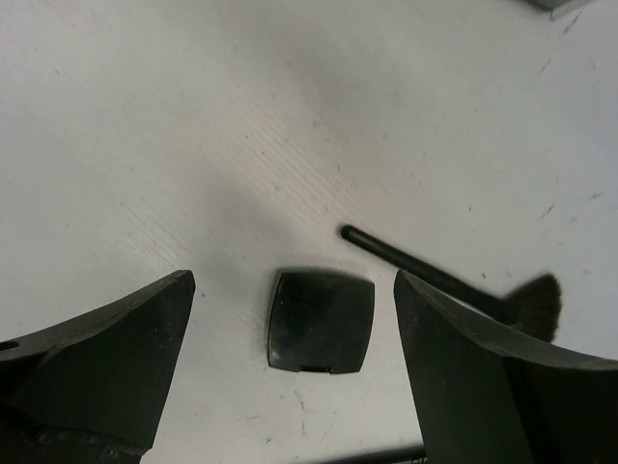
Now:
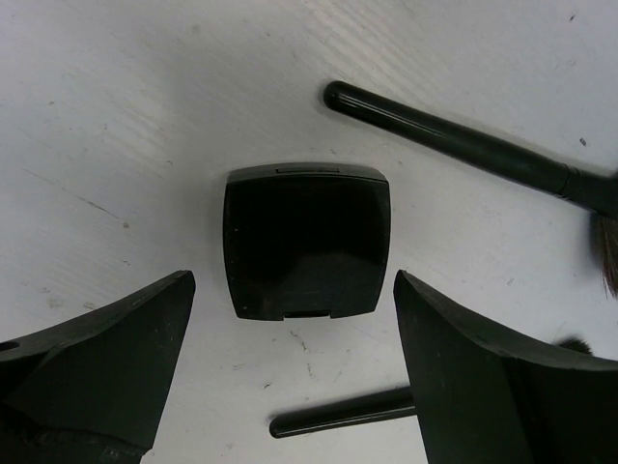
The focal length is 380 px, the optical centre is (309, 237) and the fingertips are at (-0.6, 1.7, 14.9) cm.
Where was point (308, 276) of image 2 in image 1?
[320, 339]
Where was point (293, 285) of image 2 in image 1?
[309, 345]
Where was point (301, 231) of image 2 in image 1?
[321, 307]
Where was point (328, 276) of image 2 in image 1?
[333, 341]
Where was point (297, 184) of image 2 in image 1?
[323, 278]
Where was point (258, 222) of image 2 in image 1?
[296, 299]
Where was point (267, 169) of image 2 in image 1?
[305, 269]
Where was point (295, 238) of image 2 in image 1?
[316, 312]
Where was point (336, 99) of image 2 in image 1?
[347, 234]
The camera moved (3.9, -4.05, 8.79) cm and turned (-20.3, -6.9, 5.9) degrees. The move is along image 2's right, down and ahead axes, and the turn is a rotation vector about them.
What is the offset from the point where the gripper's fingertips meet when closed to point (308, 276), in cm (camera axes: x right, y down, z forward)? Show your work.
Same point in image 1: (320, 339)
Lens distortion: small
Without the rotation = (320, 339) rotated by (20.3, 6.9, -5.9) degrees = (369, 198)
Shift in y = 198 - 276 = -78 px
Pixels from centre = 198 - 237 = -39 px
Depth = (focal length × move down - pixels from centre × move ahead) / shift = (380 × (-4.05) - (-39) × 8.79) / (-78) = (-1539 - (-342.81)) / (-78) = -1196.19 / (-78) = 15.3 cm
Right of the camera = (x - centre x) × depth / focal length = (308 - 309) × 15.3 / 380 = 0.0 cm
Down from the camera = (y - centre y) × depth / focal length = (276 - 237) × 15.3 / 380 = 1.6 cm
From the fingertips = (right, down, depth) - fingertips = (0.0, 1.6, 15.3) - (-0.6, 1.7, 14.9) = (0.6, -0.1, 0.4) cm
Is that point where the fingertips would close? yes
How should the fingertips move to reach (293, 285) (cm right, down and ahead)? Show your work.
Same point in image 1: (309, 345)
Lens distortion: small
Without the rotation = (309, 345) rotated by (20.3, 6.9, -5.9) degrees = (359, 205)
Shift in y = 205 - 285 = -80 px
Pixels from centre = 205 - 237 = -32 px
Depth = (focal length × move down - pixels from centre × move ahead) / shift = (380 × (-4.05) - (-32) × 8.79) / (-80) = (-1539 - (-281.28)) / (-80) = -1257.72 / (-80) = 15.7 cm
Right of the camera = (x - centre x) × depth / focal length = (293 - 309) × 15.7 / 380 = -0.7 cm
Down from the camera = (y - centre y) × depth / focal length = (285 - 237) × 15.7 / 380 = 2.0 cm
From the fingertips = (right, down, depth) - fingertips = (-0.7, 2.0, 15.7) - (-0.6, 1.7, 14.9) = (-0.1, 0.3, 0.8) cm
Is that point where the fingertips would close? yes
